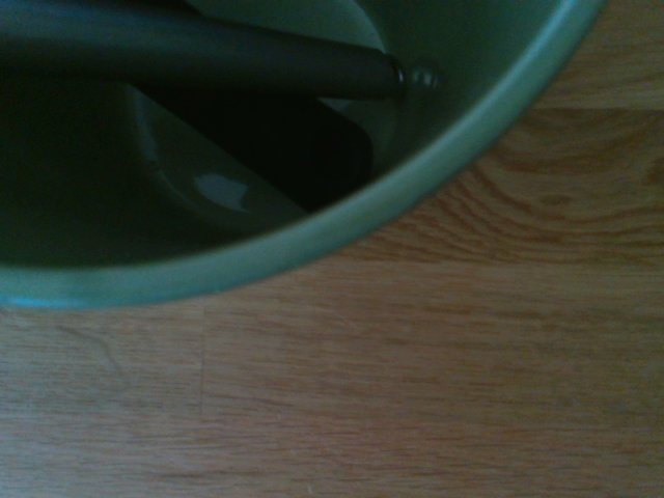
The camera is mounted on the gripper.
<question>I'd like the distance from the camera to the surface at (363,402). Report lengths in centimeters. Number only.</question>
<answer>20.7</answer>
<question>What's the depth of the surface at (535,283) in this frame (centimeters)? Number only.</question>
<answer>20.8</answer>
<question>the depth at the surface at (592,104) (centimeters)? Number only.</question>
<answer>20.9</answer>
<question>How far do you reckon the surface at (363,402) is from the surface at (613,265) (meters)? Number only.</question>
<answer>0.093</answer>
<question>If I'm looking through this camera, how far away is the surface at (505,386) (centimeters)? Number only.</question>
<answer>20.7</answer>
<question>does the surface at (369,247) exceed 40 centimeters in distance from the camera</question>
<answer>No</answer>
